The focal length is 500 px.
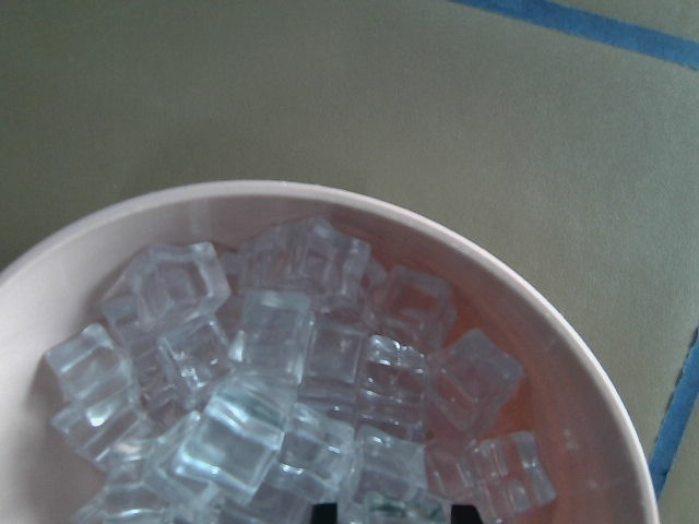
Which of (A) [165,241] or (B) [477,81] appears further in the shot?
(B) [477,81]

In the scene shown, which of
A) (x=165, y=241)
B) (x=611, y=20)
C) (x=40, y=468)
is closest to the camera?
(x=165, y=241)

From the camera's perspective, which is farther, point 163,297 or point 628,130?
point 628,130

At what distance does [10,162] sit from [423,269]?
0.193m

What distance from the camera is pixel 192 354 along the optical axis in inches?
6.57

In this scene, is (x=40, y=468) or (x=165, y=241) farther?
(x=40, y=468)

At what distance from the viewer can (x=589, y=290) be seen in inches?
8.53

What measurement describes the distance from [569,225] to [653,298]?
0.157 ft

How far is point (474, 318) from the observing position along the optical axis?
6.73 inches

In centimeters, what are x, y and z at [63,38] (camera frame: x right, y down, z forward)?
(-12.5, -9.7, 22.0)

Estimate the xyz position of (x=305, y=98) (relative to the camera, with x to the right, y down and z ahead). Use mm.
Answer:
(-19, -69, 216)

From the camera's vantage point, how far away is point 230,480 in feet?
0.466

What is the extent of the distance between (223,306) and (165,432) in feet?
0.171

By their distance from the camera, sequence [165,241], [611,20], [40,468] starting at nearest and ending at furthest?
[165,241], [40,468], [611,20]

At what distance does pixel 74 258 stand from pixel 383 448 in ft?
0.353

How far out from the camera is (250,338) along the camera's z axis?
0.523 ft

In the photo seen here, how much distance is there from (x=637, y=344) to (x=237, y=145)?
0.634 ft

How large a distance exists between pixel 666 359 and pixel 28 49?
310 mm

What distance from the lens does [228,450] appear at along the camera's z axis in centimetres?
14.1

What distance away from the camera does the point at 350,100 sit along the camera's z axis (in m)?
0.215

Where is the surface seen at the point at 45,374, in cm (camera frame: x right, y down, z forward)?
(-10.3, 3.9, 17.1)

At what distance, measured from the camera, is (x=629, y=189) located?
212 mm

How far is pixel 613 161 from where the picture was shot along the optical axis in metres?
0.211
